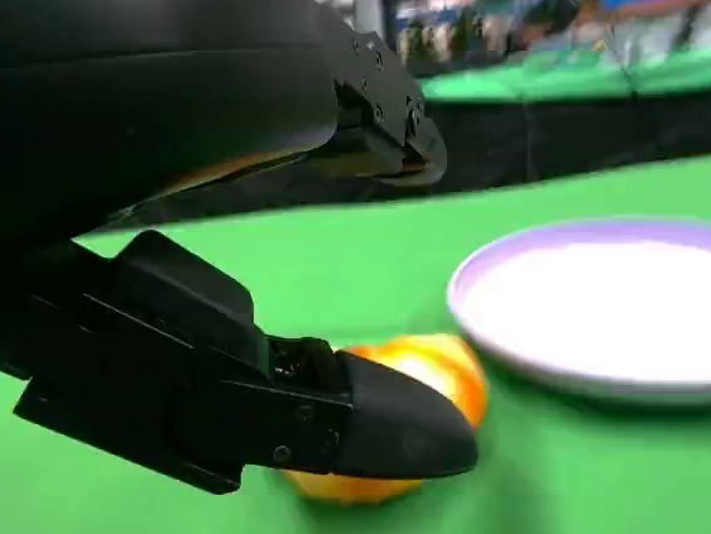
**Measure how far the surface at column 553, row 303 and the surface at column 570, row 149 are from each other. Round it. Say it as you would aloud.**
Sixty-nine centimetres.

**How far does the camera sit from the surface at column 570, row 149? Round it. Say it as you would aloud.**
Ninety centimetres.

**the depth at the surface at column 625, row 427? Round it. Say it as you would aloud.**
Twenty-one centimetres.

